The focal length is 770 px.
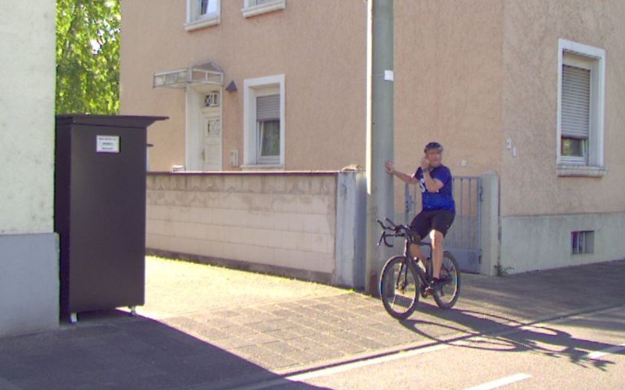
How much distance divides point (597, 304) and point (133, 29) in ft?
46.2

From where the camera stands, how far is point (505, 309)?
371 inches

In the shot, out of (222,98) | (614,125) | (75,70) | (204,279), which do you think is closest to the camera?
(204,279)

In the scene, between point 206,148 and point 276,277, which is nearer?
point 276,277

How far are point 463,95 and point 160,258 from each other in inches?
221

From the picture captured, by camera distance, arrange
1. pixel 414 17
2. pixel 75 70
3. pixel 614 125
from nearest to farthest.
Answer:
pixel 414 17 < pixel 614 125 < pixel 75 70

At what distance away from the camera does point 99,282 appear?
7435 millimetres

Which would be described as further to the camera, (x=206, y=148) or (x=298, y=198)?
(x=206, y=148)

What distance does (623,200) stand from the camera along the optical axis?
15.3 m

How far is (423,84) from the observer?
1348cm

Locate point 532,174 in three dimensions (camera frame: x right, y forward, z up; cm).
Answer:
(355, 1297, 33)

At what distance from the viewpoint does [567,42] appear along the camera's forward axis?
13.7m

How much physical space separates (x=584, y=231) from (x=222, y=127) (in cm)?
786

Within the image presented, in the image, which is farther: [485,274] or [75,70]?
[75,70]

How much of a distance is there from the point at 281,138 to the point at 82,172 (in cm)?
891

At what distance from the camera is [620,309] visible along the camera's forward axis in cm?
990

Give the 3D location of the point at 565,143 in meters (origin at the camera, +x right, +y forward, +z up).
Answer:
(4.37, 13.87, 0.88)

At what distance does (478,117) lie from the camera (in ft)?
41.9

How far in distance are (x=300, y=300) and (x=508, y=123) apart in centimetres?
536

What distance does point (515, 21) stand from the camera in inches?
494

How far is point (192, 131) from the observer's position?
18.4 meters

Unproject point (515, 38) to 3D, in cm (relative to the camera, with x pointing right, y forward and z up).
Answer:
(318, 1255, 240)

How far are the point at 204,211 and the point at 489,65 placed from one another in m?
5.09
